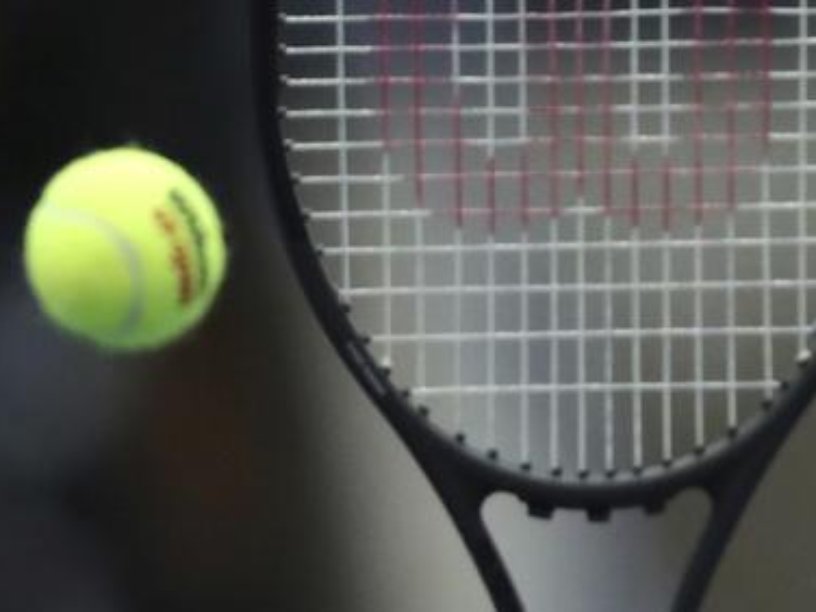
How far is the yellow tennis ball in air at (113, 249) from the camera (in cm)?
609.8
